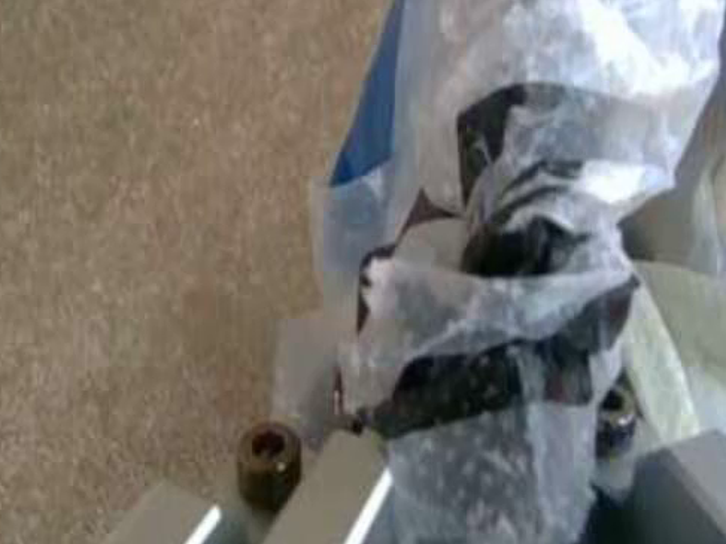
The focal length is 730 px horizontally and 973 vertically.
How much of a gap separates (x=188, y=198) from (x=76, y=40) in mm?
111

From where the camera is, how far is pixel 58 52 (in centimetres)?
46.0

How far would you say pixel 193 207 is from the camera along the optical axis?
443 mm

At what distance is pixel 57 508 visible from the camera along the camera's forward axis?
0.377 meters

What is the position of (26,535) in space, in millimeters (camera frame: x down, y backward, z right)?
(99, -371, -168)

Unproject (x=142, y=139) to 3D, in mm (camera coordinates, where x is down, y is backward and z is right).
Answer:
(-62, -452, -136)

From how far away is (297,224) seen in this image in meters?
0.453

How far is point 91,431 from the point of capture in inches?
15.46

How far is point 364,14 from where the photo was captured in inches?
20.09

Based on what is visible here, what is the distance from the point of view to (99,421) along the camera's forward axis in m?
0.395

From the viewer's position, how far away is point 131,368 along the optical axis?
16.02 inches

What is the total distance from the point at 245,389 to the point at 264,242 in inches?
2.78

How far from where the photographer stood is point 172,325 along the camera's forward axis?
0.418 m

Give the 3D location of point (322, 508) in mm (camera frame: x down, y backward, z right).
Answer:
(21, -88, -5)

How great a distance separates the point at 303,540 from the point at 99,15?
449 millimetres
